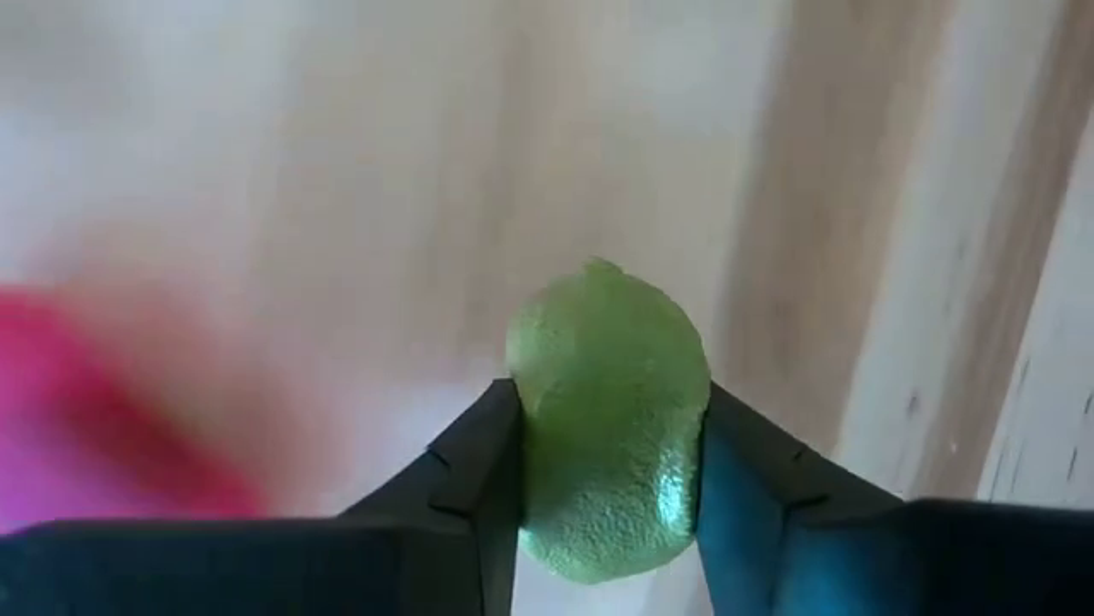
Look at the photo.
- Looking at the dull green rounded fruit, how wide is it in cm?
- approx. 2.9 cm
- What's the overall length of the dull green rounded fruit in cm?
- approx. 5.6 cm
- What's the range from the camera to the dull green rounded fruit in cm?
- approx. 9.0 cm
